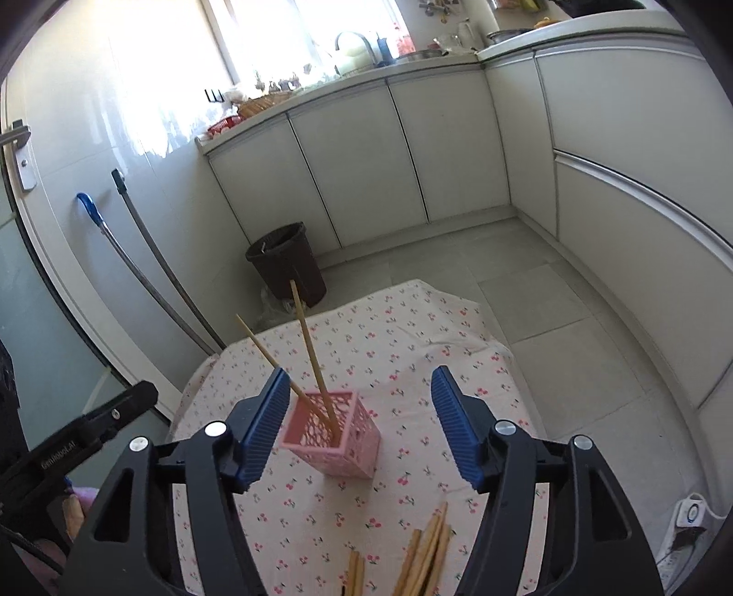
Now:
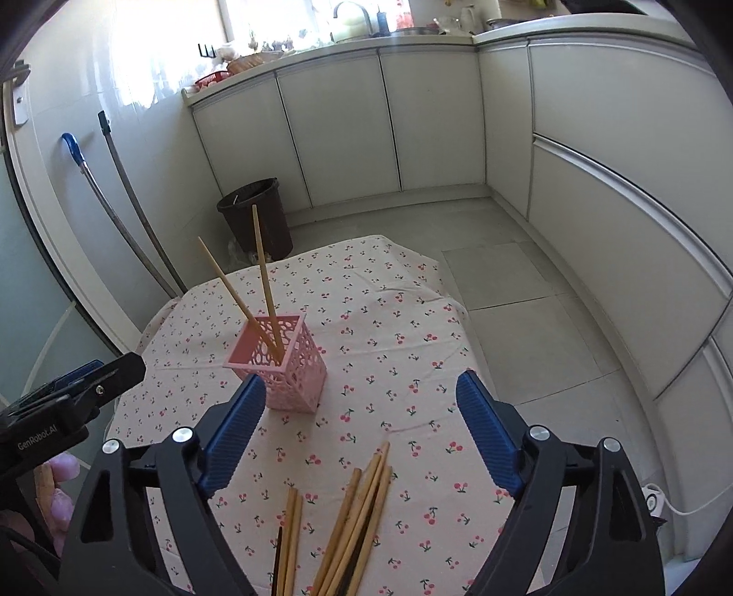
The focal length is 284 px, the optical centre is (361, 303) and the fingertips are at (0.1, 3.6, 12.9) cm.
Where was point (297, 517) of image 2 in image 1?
[359, 576]
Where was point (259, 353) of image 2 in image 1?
[311, 426]
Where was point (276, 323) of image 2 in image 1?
[328, 398]
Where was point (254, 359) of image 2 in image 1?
[307, 433]
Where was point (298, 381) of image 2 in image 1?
[355, 454]
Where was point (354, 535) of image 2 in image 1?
[416, 589]
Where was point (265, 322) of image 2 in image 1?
[316, 397]
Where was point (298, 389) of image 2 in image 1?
[355, 461]
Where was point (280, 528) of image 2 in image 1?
[342, 587]
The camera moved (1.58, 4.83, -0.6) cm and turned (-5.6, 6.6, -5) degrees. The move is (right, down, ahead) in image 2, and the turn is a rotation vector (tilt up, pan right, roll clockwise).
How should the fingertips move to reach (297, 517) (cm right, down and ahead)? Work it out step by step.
Match in image 1: (359, 576)
Lens distortion: too large to triangulate
Depth by eye ≈ 22.4 cm
Right of the camera ≈ -6.6 cm
Down from the camera ≈ 22.0 cm
Offset = (right, down, depth) − fingertips = (-6.6, 22.0, 22.4) − (0.1, 3.6, 12.9) = (-6.7, 18.4, 9.5) cm
Between the fingers? no
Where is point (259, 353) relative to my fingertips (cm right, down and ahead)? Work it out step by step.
Match in image 1: (311, 426)
Lens distortion: too large to triangulate
Depth by eye ≈ 30.8 cm
Right of the camera ≈ -11.8 cm
Down from the camera ≈ 5.8 cm
Offset = (right, down, depth) − fingertips = (-11.8, 5.8, 30.8) − (0.1, 3.6, 12.9) = (-11.9, 2.2, 17.9) cm
Between the fingers? no
